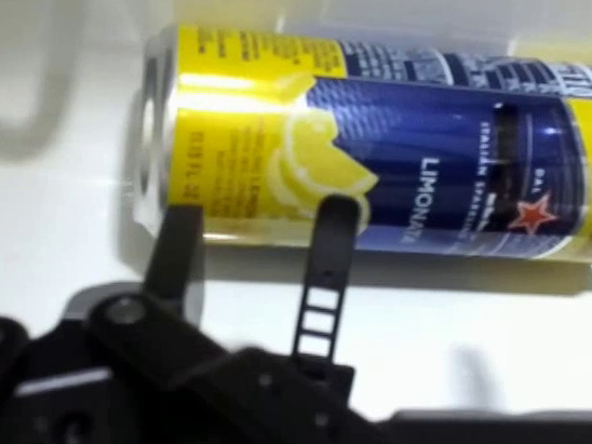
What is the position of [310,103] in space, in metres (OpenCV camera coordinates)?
(0.003, -0.029, 0.190)

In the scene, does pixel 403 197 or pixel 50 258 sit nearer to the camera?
pixel 403 197

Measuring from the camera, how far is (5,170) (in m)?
0.238

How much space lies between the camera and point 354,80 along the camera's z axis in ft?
0.642

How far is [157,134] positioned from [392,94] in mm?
59

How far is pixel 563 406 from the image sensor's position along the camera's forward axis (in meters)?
0.273

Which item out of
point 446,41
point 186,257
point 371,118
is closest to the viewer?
point 186,257

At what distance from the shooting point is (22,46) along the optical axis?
8.58 inches

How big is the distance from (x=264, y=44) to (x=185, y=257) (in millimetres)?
79

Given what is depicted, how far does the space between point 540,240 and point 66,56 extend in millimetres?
141

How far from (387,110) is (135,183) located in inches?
2.94

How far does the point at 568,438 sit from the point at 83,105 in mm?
177

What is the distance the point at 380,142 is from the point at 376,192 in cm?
1.3

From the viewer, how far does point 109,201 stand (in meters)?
0.245

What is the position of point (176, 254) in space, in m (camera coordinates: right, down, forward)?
(-0.021, 0.005, 0.137)

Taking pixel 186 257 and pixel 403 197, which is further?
pixel 403 197

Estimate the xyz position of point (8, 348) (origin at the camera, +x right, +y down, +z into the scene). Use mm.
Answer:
(-39, 17, 106)

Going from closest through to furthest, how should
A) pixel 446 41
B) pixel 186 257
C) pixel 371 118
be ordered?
1. pixel 186 257
2. pixel 371 118
3. pixel 446 41

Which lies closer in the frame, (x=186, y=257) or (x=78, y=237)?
(x=186, y=257)

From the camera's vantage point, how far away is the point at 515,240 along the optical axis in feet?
0.696

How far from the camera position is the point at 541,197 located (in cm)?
20.7

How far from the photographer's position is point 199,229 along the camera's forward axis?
0.148 metres

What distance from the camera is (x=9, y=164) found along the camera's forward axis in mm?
238
